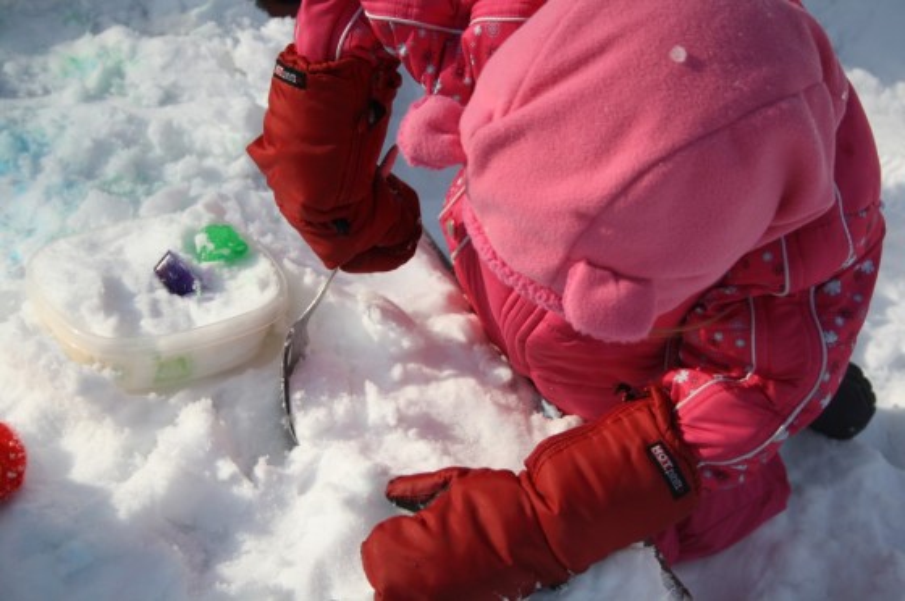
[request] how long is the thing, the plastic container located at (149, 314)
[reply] Estimated 0.191 m.
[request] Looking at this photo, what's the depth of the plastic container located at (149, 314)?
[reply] That's 0.977 m.
